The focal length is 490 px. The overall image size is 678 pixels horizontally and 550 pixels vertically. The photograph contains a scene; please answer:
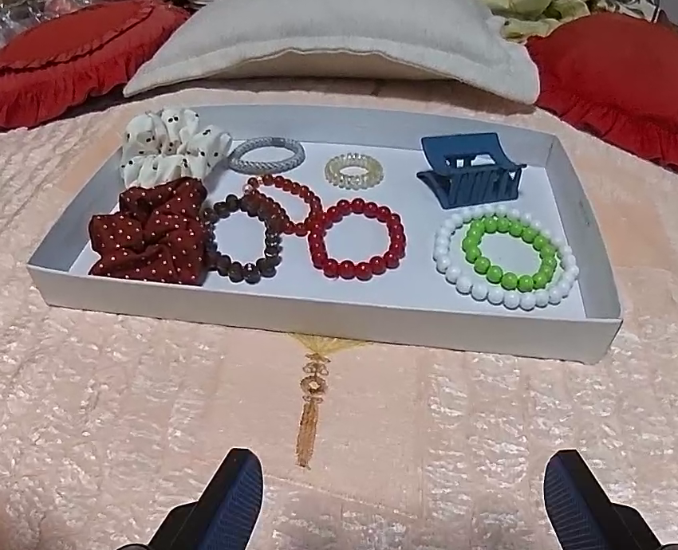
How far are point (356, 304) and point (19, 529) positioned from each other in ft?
0.649

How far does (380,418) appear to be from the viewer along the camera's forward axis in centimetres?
21.6

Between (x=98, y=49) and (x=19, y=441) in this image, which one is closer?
(x=19, y=441)

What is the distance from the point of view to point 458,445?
204mm

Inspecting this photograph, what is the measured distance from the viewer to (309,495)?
189mm

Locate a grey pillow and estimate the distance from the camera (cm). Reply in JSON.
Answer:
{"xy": [335, 33], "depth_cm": 43.7}

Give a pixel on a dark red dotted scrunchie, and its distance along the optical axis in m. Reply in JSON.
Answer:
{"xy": [147, 240], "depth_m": 0.277}

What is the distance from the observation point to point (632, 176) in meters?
0.378

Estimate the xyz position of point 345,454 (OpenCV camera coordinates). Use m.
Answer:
(0.002, 0.077, 0.202)

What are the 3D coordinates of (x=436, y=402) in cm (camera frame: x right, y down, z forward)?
(4.5, 5.9, 22.1)

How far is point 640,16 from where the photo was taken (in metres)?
0.818

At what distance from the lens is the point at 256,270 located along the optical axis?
0.277 meters

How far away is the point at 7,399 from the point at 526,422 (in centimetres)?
27.5

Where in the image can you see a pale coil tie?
(352, 171)

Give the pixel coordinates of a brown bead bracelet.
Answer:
(243,240)

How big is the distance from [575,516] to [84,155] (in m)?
0.462

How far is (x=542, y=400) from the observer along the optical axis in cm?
21.8

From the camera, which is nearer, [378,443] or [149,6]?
[378,443]

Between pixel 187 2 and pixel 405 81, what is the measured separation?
1.978 ft

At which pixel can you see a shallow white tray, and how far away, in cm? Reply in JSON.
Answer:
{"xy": [327, 316], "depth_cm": 23.9}

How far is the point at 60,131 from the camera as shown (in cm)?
45.8

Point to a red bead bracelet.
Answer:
(356, 237)
